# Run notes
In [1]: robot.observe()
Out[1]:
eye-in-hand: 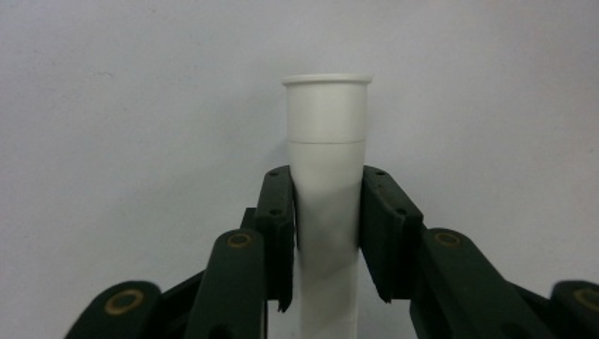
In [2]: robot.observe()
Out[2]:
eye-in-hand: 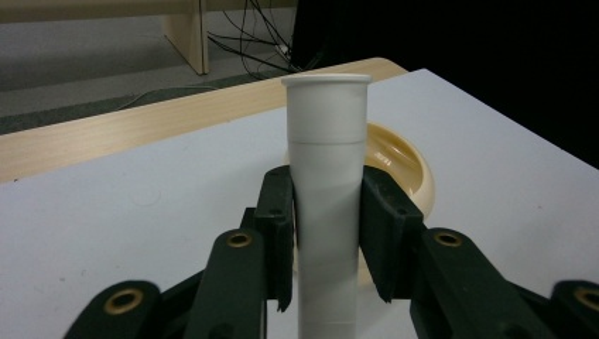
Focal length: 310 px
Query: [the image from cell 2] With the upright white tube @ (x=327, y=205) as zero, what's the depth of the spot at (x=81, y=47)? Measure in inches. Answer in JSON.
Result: {"answer_in": 68.3}
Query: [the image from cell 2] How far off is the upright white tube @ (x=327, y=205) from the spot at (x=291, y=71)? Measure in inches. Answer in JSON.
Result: {"answer_in": 76.8}
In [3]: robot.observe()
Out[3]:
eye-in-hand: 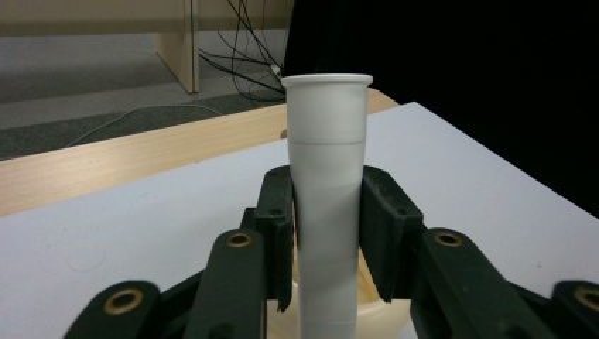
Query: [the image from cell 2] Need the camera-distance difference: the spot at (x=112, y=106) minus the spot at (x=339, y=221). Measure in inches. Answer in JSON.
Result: {"answer_in": 54.8}
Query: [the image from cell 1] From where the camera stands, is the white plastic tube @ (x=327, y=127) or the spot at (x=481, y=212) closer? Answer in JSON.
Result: {"answer": "white plastic tube @ (x=327, y=127)"}
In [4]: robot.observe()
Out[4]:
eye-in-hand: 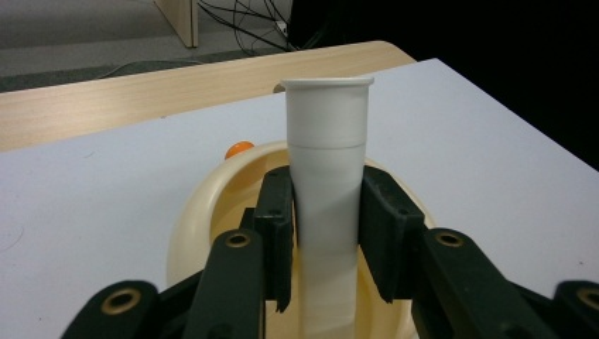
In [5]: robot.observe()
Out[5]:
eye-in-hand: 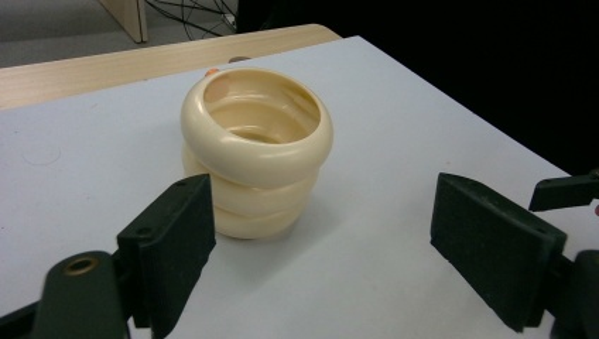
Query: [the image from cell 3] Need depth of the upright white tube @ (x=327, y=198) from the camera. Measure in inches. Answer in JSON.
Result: {"answer_in": 3.3}
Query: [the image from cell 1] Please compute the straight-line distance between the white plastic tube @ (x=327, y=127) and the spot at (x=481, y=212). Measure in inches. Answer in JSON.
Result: {"answer_in": 4.0}
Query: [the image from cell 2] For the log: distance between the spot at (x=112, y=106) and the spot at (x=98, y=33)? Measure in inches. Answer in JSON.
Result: {"answer_in": 33.7}
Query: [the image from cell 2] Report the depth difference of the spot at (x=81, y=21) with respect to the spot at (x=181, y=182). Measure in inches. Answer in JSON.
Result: {"answer_in": 68.5}
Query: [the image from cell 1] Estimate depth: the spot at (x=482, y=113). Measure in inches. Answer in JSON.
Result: {"answer_in": 5.5}
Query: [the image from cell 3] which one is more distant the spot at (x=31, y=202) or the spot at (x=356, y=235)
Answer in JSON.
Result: {"answer": "spot at (x=31, y=202)"}
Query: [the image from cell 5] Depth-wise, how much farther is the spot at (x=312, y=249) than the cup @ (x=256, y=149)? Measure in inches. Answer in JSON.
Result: {"answer_in": 3.1}
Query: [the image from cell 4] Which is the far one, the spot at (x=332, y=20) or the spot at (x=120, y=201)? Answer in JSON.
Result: {"answer": "spot at (x=332, y=20)"}
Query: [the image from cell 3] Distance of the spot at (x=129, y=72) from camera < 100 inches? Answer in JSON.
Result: {"answer": true}
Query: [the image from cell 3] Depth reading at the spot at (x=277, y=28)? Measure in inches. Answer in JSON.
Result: {"answer_in": 70.6}
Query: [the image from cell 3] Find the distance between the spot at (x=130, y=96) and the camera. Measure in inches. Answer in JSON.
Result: {"answer_in": 64.5}
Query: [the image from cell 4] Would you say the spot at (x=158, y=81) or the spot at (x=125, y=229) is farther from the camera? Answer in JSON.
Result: {"answer": "spot at (x=158, y=81)"}
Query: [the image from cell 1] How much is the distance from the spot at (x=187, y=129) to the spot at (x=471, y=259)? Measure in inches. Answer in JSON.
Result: {"answer_in": 4.6}
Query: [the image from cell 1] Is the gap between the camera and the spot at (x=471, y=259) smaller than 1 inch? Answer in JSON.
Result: {"answer": false}
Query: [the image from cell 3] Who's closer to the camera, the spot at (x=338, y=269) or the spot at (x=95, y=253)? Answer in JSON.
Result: {"answer": "spot at (x=338, y=269)"}
